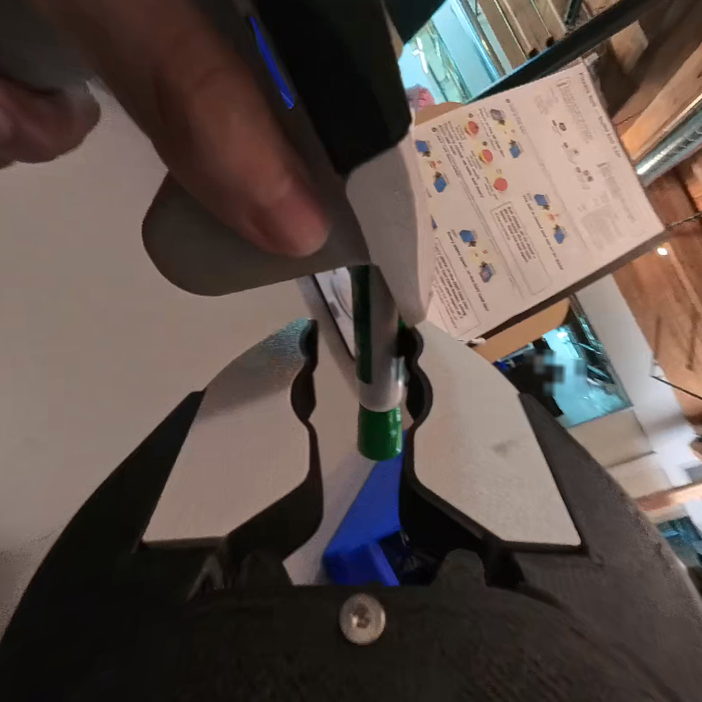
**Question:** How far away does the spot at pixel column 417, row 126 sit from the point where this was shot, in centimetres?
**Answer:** about 50.6cm

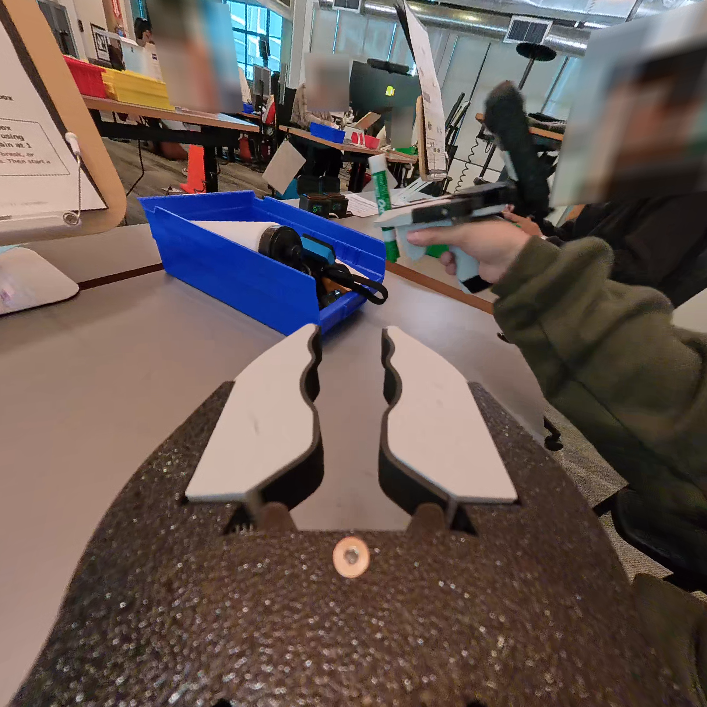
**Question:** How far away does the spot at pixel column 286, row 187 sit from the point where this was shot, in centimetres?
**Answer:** about 322.4cm

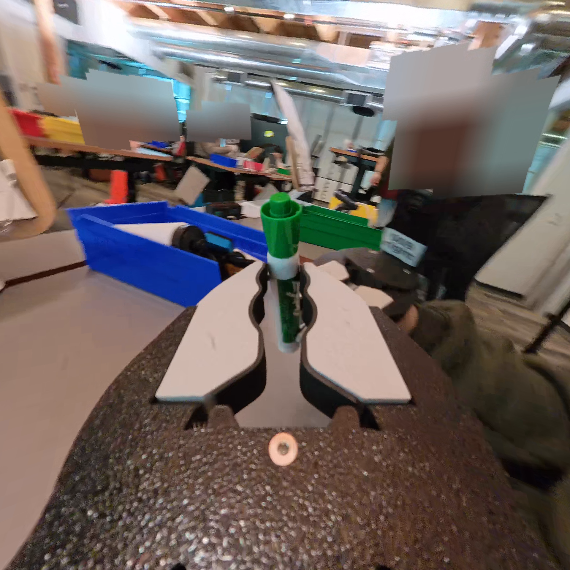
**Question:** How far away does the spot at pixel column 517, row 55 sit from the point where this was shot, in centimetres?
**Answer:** about 251.8cm

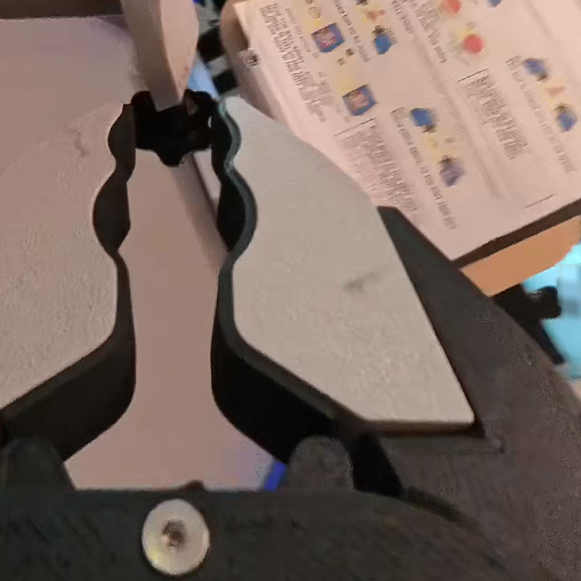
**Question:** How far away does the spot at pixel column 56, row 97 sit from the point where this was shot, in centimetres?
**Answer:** about 34.6cm

